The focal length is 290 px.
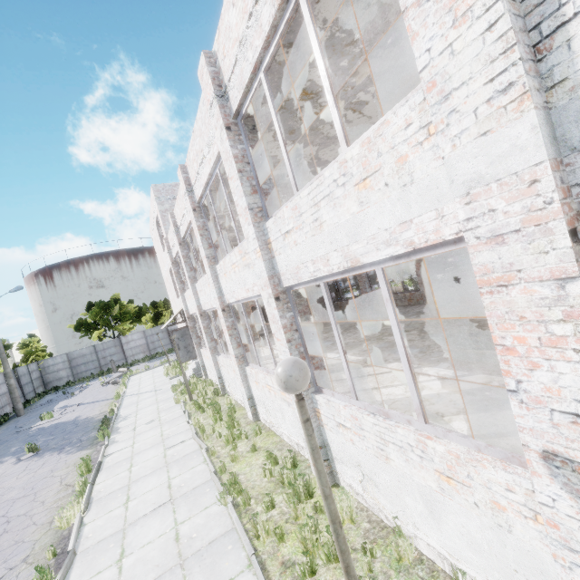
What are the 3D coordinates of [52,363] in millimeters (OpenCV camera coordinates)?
(-28583, 8874, 34844)

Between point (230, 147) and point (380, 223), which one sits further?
point (230, 147)

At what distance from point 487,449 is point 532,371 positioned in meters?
1.33

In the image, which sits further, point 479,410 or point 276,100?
point 276,100

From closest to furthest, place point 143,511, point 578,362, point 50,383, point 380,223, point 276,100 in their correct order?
point 578,362 → point 380,223 → point 276,100 → point 143,511 → point 50,383

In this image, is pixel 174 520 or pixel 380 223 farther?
pixel 174 520

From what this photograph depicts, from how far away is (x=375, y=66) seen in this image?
5914 millimetres

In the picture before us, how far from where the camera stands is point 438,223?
2.64 m

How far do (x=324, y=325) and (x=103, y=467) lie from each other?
12.0 m

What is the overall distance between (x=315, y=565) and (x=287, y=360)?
3755 mm

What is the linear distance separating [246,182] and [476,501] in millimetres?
5866

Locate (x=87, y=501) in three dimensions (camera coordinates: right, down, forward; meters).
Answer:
(-5.36, 5.60, 7.68)

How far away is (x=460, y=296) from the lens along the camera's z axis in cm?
1345

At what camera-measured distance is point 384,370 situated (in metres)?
7.82

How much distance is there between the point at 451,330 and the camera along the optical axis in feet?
31.5

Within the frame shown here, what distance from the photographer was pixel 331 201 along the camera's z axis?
3.83m

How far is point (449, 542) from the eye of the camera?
354 cm

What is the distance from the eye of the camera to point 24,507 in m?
8.48

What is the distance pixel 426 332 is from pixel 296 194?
7.84 meters

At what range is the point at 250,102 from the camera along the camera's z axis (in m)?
5.30

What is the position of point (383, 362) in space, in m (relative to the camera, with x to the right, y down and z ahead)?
(2.74, 2.10, 8.46)

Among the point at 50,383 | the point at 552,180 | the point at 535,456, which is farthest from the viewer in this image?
the point at 50,383

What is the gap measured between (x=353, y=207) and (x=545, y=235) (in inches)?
77.7
